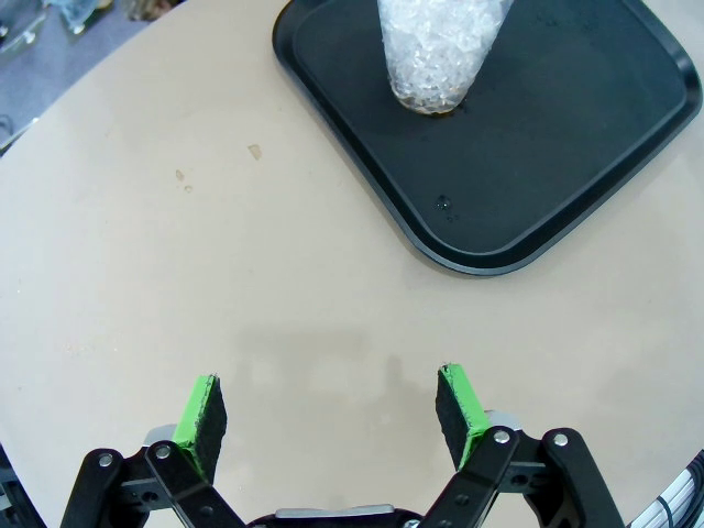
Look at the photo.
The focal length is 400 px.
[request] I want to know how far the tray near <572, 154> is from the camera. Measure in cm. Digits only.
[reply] 24.0
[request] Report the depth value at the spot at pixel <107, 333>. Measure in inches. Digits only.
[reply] 10.4
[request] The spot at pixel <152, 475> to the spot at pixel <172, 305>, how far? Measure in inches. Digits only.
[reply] 7.5
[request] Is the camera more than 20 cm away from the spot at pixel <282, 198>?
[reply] yes
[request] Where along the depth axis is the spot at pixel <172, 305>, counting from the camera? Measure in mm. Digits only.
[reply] 261
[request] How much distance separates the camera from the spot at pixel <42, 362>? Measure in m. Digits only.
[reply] 0.270
